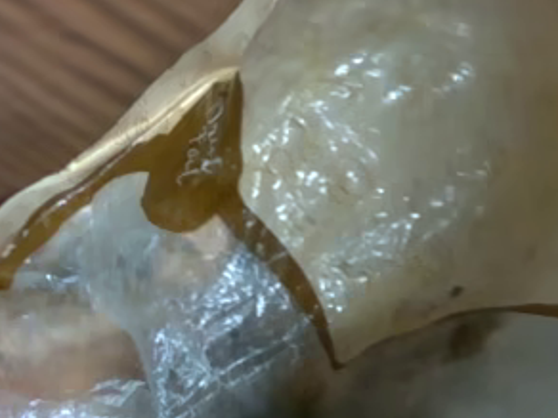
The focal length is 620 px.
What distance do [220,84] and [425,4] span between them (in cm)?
3.5

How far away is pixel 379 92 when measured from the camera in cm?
9.6

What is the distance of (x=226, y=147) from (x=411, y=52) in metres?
0.03

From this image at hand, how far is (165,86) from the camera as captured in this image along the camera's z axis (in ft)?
0.35

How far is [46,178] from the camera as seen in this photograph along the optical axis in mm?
120

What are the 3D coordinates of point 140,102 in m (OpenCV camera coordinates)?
(-0.024, -0.019, 0.111)

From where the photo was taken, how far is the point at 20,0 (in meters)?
0.12

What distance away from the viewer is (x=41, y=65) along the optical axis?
0.388 ft

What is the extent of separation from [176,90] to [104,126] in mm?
19

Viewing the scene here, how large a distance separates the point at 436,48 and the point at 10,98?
0.266 ft

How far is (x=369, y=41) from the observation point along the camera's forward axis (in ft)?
0.32

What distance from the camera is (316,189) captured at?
0.323 ft

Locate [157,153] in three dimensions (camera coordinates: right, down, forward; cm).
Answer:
(-2.1, -0.9, 10.9)

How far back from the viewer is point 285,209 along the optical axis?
0.10m

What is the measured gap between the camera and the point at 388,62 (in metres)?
0.10

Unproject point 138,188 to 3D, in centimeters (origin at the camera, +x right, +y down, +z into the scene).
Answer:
(-2.4, -0.4, 10.9)
